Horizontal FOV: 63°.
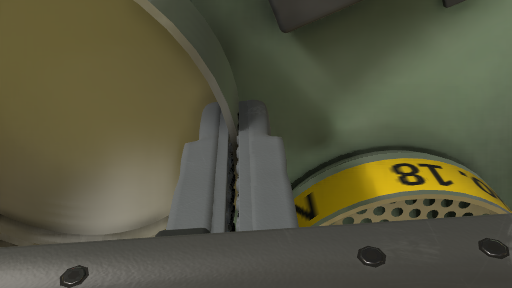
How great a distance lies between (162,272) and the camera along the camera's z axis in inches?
2.76

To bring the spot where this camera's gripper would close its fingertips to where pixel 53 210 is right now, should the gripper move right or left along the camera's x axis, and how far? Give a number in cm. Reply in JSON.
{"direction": "left", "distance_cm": 9.2}

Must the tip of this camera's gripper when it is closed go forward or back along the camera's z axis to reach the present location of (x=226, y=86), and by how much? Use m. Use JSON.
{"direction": "back", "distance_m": 0.023}

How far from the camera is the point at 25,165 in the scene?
19.1 cm

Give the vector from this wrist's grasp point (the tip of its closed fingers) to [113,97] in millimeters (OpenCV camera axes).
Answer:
(-52, -12, 12)

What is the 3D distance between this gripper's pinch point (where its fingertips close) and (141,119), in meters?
0.046

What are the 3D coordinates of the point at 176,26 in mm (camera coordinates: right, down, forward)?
(-23, -34, 119)

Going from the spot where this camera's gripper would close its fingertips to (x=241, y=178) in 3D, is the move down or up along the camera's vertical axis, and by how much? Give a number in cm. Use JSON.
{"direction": "down", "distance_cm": 1.7}

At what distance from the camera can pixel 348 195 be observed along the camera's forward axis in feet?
0.664

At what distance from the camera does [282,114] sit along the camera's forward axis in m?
0.219

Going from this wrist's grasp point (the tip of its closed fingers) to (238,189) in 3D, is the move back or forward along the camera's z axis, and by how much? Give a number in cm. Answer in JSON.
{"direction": "back", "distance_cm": 4.9}

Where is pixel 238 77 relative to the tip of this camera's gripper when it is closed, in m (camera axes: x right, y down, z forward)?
(-0.001, -0.025, 0.043)

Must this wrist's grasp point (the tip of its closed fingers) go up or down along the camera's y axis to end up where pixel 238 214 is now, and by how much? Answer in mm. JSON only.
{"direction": "down", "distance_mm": 27}

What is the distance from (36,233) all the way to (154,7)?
0.147 metres

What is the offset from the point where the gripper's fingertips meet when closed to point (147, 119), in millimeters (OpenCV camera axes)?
(-39, -3, 18)

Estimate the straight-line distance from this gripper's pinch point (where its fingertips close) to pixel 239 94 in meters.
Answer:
0.051

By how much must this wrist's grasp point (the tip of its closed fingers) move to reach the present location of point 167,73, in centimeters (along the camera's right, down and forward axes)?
(-2.9, -2.1, 0.7)

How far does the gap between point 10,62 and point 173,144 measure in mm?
72

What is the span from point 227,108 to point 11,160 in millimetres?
118

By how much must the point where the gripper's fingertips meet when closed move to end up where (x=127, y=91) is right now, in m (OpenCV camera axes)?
(-0.046, -0.014, 0.011)
